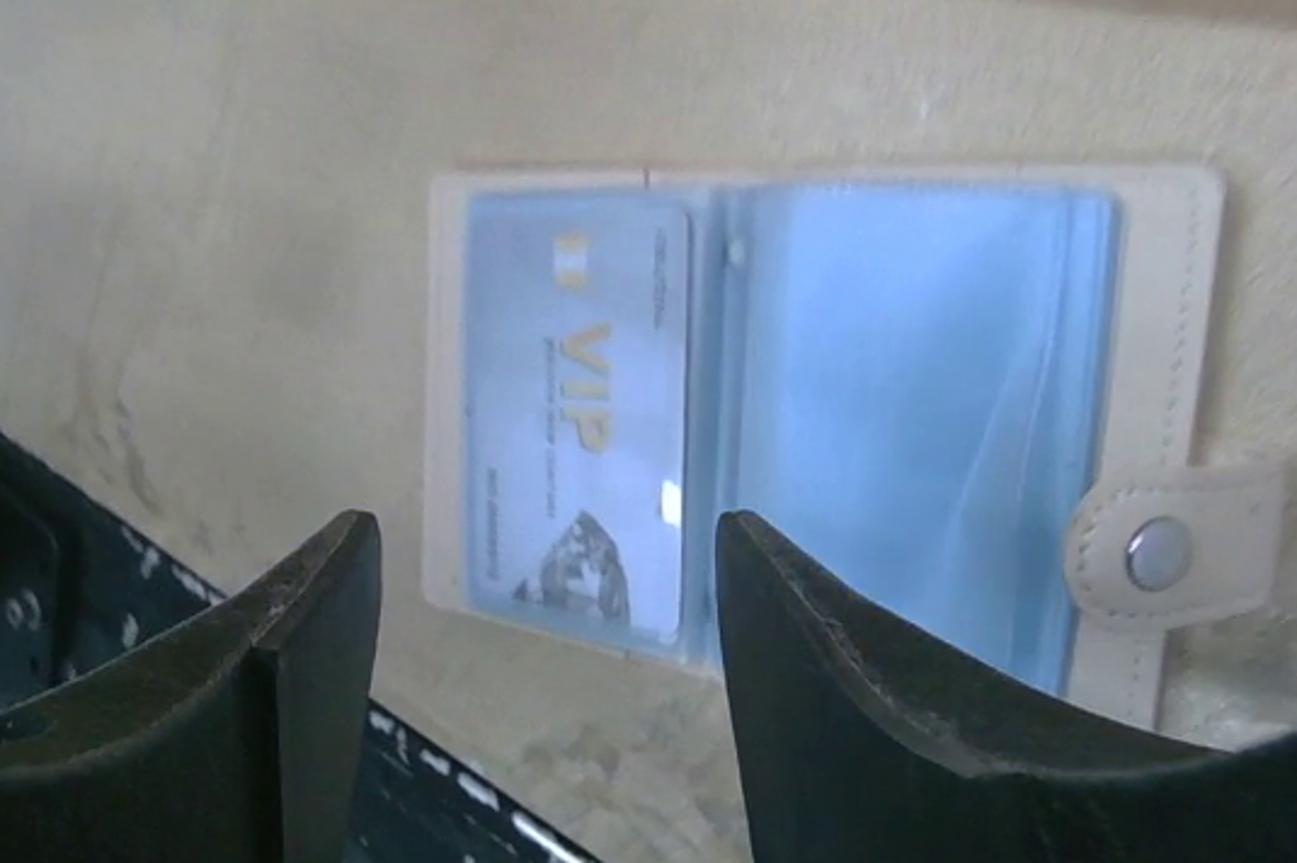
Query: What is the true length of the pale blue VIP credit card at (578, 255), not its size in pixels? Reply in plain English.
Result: Around 94 mm, longest side.
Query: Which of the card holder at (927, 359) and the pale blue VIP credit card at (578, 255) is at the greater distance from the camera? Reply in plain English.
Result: The pale blue VIP credit card, it's more distant.
